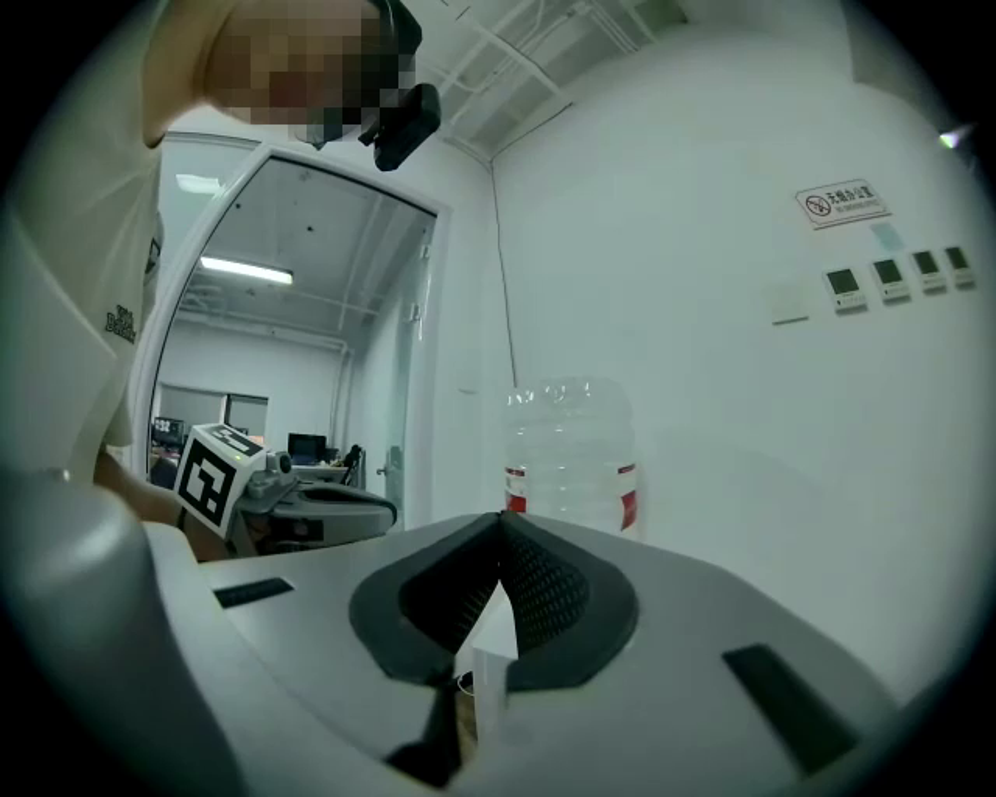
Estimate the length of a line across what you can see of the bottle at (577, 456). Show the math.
True span: about 21.4 cm
Edge pixels: (506, 459), (635, 455)
Span in pixels = sqrt((635 - 506)^2 + (459 - 455)^2) = 129 px
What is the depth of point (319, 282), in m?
2.67
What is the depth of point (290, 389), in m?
3.07
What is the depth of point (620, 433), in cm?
34.3
